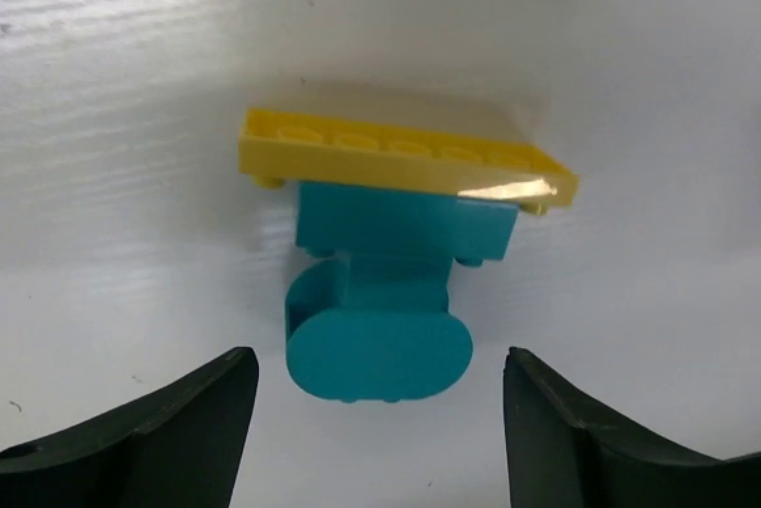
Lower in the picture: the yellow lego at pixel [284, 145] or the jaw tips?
The jaw tips.
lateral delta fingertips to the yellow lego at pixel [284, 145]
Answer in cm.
1.9 centimeters left.
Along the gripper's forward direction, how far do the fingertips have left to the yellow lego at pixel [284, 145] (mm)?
30 millimeters.
